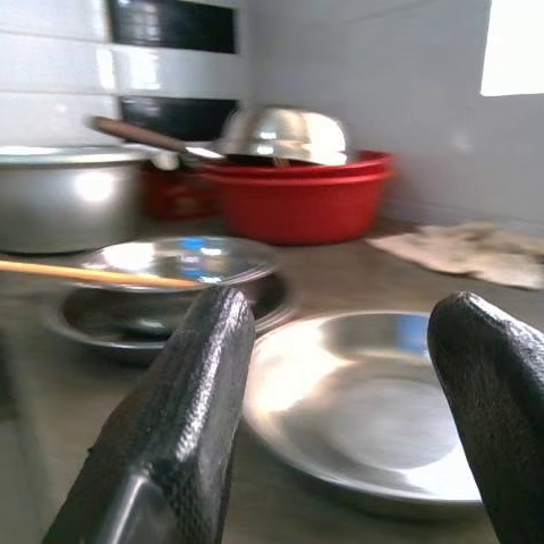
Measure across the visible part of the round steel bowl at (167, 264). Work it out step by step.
Physical size ≈ 14.4 cm
Endpoints: (101, 269), (276, 258)
Apparent size = √((276 − 101)² + (269 − 258)²) = 175 px
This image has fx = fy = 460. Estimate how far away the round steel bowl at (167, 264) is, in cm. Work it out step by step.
Distance from the camera = focal length × physical size / apparent size = 460 × 14.4 / 175 = 37.9 cm
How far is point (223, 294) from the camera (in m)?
0.09
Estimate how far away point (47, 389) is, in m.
0.28
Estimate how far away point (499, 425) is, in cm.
7.1
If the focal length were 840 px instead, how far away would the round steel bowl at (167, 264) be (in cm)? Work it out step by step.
Distance from the camera = focal length × physical size / apparent size = 840 × 14.4 / 175 = 69.1 cm
